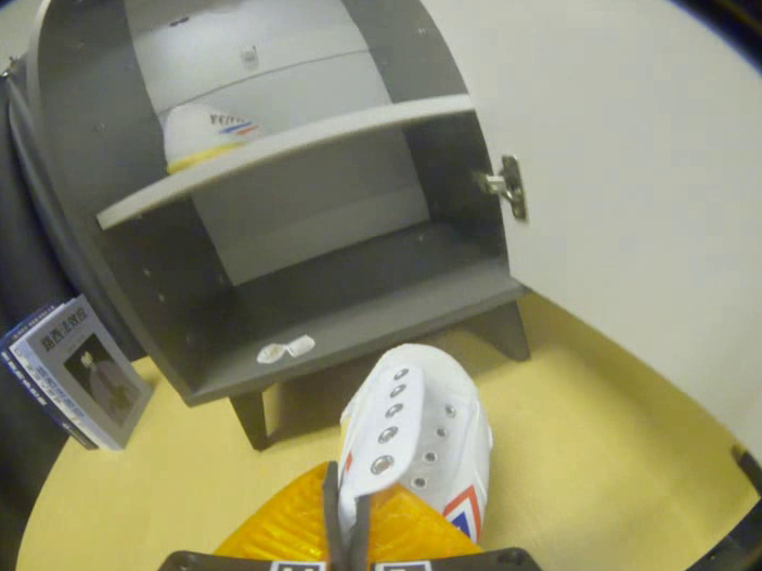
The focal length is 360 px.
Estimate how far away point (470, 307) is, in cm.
30.9
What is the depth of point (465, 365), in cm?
41.3
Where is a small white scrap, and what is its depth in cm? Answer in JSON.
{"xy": [280, 350], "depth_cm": 32.7}
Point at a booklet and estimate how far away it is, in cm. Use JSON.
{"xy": [76, 371], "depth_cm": 40.4}
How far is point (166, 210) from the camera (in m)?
0.37
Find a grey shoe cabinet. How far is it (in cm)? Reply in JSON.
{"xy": [103, 173], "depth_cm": 23.6}
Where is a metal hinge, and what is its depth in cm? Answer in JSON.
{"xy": [506, 184], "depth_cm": 25.7}
